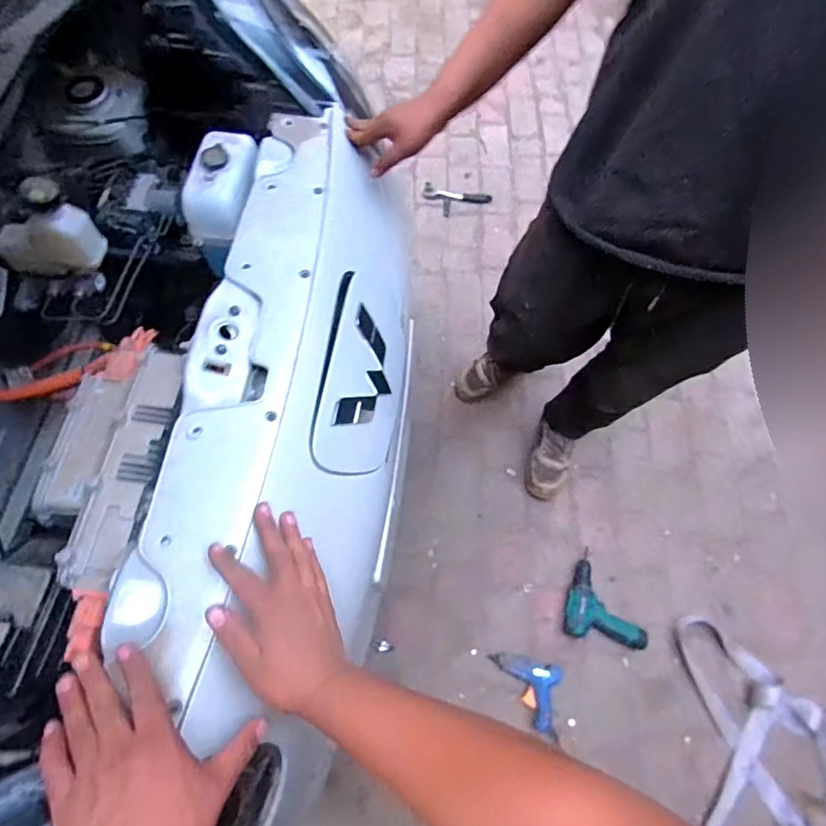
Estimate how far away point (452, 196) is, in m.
1.732
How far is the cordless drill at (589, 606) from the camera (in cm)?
124.8
